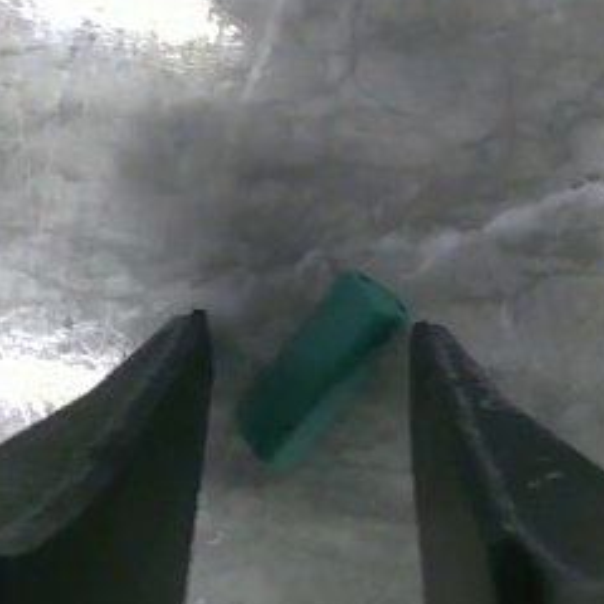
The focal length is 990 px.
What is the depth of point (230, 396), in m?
0.154
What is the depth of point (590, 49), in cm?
14.5
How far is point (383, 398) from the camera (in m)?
0.156
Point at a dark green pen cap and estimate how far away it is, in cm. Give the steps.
Location: (318, 366)
Endpoints: (251, 451), (386, 288)
Apparent span = √((386 - 251)² + (451 - 288)²) = 212 px
Physical span ≈ 3.2 cm
Depth = focal length · physical span / apparent span = 990 · 3.2 / 212 = 14.9 cm
